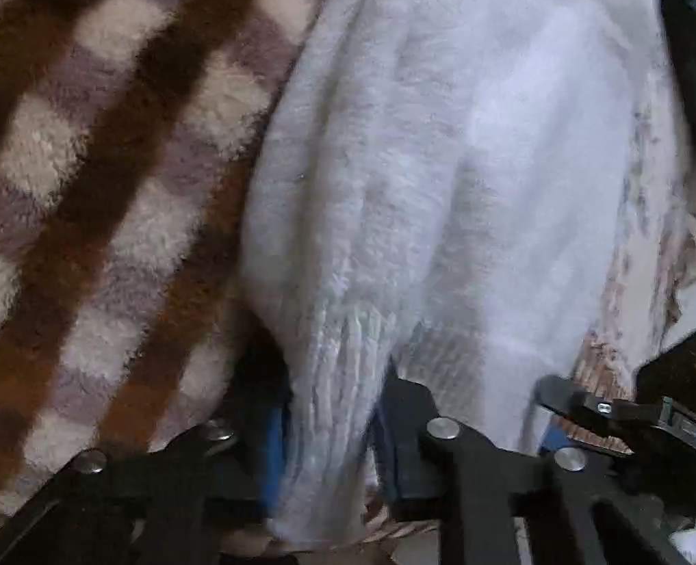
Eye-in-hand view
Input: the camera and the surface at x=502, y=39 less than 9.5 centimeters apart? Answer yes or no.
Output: no
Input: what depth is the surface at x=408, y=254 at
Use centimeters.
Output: It's roughly 9.2 centimeters from the lens.
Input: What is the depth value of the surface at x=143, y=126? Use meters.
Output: I'd estimate 0.067 meters.
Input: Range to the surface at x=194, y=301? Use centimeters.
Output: Roughly 8.3 centimeters.
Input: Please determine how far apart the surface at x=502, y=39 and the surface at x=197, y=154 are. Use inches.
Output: roughly 4.8 inches
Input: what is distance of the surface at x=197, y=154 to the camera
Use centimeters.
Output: Looks like 7.5 centimeters.
